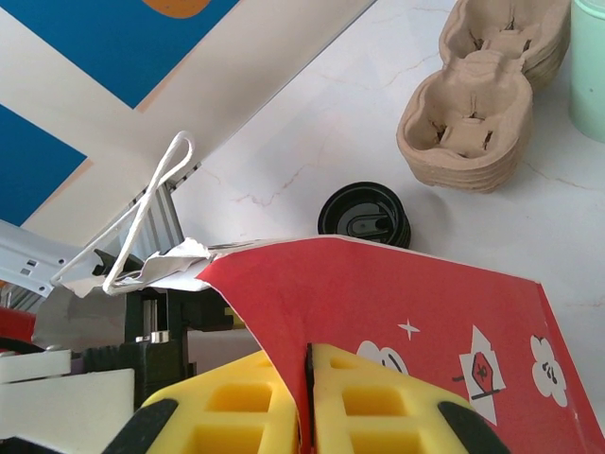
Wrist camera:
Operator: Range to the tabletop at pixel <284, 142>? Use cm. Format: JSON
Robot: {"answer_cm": 59.6}
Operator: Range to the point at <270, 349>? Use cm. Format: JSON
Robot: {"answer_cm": 7.7}
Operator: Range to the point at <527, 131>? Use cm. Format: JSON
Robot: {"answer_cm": 31.8}
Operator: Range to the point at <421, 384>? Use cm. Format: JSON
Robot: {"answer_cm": 6.9}
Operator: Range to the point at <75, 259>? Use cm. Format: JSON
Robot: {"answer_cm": 40.5}
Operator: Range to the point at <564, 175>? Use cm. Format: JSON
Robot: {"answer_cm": 34.9}
